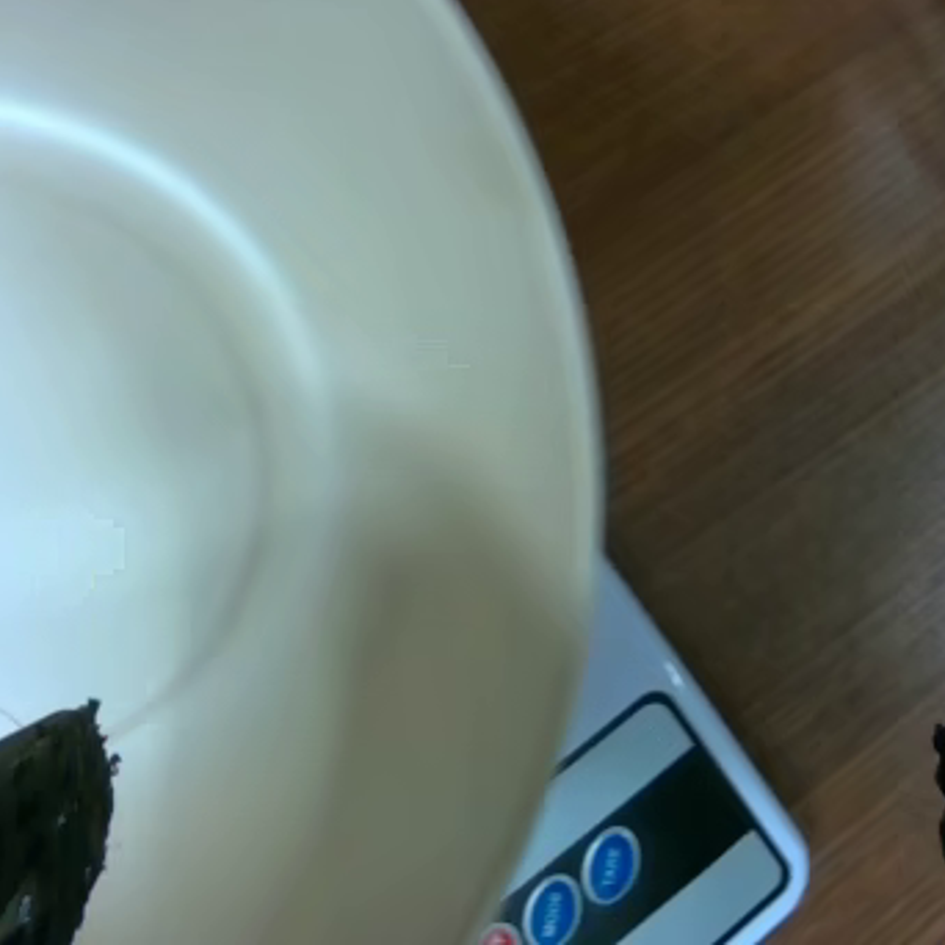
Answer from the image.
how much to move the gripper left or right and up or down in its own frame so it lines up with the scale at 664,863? 0.02m right, then 0.08m down
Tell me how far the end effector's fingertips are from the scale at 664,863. 0.10m
